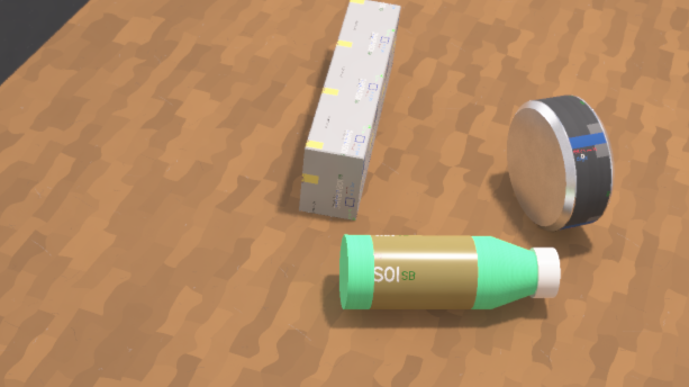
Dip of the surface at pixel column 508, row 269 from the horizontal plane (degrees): 44
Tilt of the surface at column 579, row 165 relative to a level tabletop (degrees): 52
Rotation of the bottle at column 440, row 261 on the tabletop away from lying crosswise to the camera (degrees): 5
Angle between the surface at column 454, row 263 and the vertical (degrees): 58
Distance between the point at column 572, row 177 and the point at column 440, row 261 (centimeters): 10.4
